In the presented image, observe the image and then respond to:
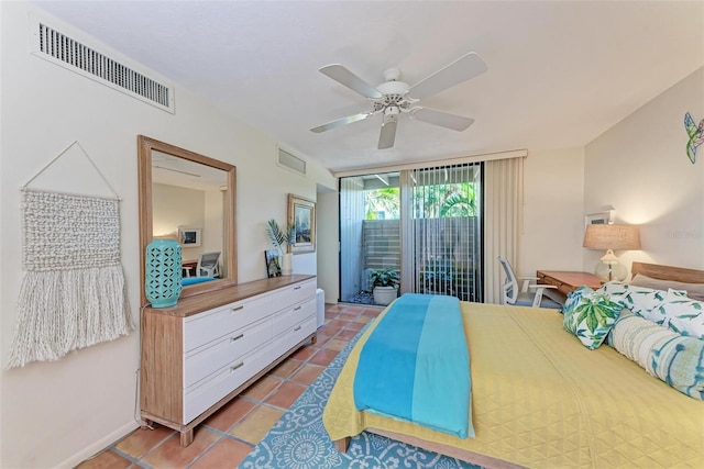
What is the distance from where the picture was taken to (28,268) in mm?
1246

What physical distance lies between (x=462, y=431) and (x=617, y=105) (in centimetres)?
313

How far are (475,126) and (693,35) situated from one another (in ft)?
4.75

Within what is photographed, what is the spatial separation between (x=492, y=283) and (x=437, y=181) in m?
1.80

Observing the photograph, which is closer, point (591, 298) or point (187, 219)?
point (591, 298)

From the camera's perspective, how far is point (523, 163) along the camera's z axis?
3.63 meters

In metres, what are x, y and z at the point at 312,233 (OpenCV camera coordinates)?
(-0.62, -0.02, 3.95)

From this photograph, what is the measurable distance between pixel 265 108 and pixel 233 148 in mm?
528

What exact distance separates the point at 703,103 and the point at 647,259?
1294 mm

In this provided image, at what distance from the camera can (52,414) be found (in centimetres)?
134

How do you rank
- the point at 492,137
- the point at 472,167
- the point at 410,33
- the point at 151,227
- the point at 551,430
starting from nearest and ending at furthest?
the point at 551,430
the point at 410,33
the point at 151,227
the point at 492,137
the point at 472,167

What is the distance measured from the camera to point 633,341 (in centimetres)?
134

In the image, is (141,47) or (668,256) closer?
(141,47)

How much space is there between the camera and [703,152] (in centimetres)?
176

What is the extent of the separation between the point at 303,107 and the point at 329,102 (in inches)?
10.7

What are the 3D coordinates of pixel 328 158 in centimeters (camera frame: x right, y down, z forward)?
(-37, -119, 390)

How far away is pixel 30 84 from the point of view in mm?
1289

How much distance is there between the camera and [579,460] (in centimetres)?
108

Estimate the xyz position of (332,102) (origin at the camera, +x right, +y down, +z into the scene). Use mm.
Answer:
(-173, -1189, 2240)

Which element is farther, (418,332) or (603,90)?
(603,90)

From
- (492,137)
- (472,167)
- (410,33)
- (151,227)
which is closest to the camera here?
(410,33)

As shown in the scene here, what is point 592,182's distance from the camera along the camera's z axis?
3199mm

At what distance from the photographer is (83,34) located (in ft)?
4.80
